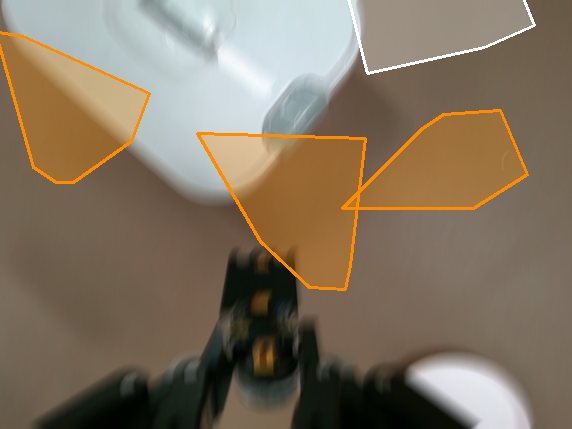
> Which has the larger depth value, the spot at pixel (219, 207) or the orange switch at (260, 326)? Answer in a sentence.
Of the spot at pixel (219, 207) and the orange switch at (260, 326), the more distant from the viewpoint is the spot at pixel (219, 207).
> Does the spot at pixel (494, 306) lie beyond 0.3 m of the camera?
Yes.
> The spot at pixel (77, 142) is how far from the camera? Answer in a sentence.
Measured from the camera, the spot at pixel (77, 142) is 0.503 m away.
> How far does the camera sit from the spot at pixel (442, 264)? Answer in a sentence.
The spot at pixel (442, 264) appears at a camera distance of 0.447 m.
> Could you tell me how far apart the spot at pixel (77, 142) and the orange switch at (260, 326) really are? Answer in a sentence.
Measured point to point, the spot at pixel (77, 142) and the orange switch at (260, 326) are 0.506 m apart.
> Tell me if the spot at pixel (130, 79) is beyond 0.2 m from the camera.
Yes.
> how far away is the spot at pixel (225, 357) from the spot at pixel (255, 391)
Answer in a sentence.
The real-world distance between the spot at pixel (255, 391) and the spot at pixel (225, 357) is approximately 0.018 m.
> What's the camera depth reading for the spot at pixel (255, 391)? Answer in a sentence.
The estimated depth of the spot at pixel (255, 391) from the camera is 0.138 m.
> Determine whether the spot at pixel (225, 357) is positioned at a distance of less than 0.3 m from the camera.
Yes.
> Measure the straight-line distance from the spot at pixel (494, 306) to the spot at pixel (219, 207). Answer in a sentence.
The distance of the spot at pixel (494, 306) from the spot at pixel (219, 207) is about 0.385 m.
